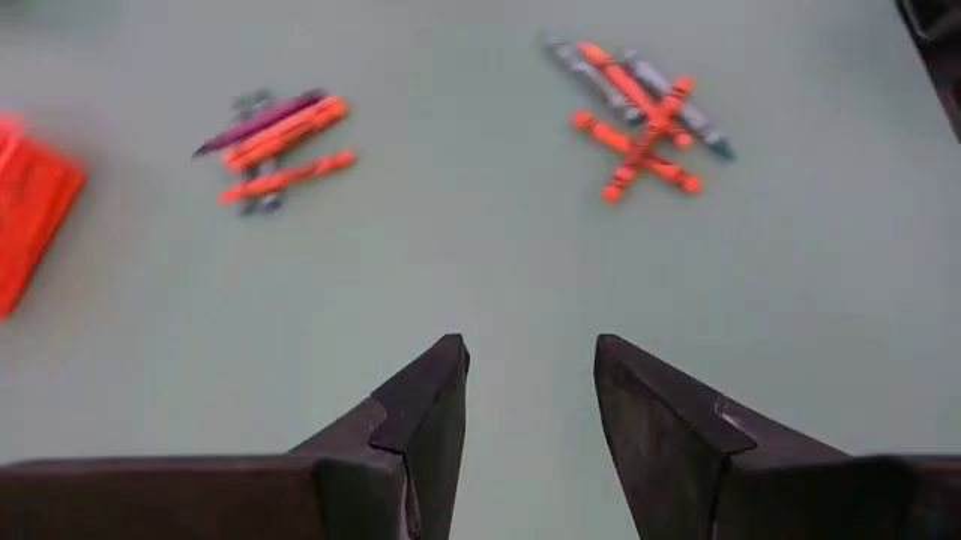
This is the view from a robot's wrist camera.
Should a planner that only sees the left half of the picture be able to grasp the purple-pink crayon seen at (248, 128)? yes
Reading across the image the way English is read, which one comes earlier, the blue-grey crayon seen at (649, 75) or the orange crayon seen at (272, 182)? the orange crayon
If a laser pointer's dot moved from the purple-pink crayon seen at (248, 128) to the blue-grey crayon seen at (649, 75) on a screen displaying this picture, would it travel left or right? right
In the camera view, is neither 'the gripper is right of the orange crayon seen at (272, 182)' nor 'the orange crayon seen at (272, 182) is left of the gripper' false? yes
